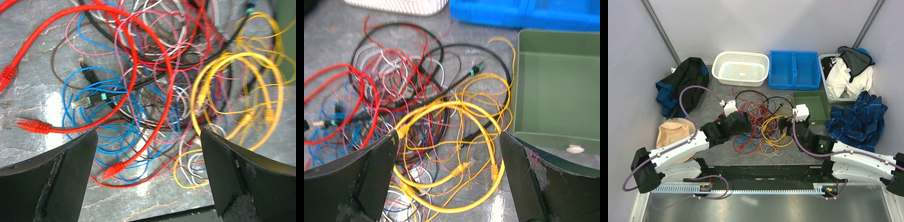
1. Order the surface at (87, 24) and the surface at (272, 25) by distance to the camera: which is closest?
surface at (87, 24)
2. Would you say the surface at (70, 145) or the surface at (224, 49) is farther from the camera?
surface at (224, 49)
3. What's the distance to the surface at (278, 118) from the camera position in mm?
360
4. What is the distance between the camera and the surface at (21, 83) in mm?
226
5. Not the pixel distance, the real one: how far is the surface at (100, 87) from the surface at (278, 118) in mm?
348
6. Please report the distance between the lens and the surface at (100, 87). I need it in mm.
242
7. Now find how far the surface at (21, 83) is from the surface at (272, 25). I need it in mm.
424
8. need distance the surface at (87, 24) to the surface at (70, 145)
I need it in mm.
196
